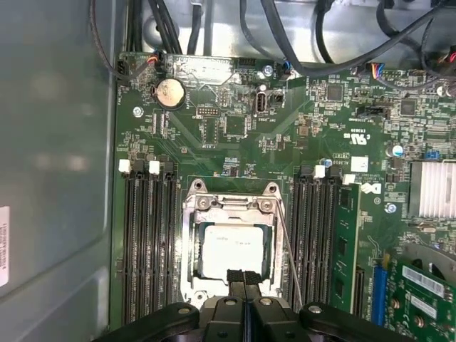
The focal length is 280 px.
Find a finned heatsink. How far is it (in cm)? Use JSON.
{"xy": [434, 189], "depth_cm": 21.0}
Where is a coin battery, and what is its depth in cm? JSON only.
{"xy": [170, 92], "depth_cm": 20.5}
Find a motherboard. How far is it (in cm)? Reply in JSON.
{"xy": [236, 127], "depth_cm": 21.4}
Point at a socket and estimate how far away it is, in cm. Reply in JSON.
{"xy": [231, 205], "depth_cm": 21.0}
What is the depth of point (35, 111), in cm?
12.2
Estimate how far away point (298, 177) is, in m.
0.204
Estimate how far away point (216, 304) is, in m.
0.116
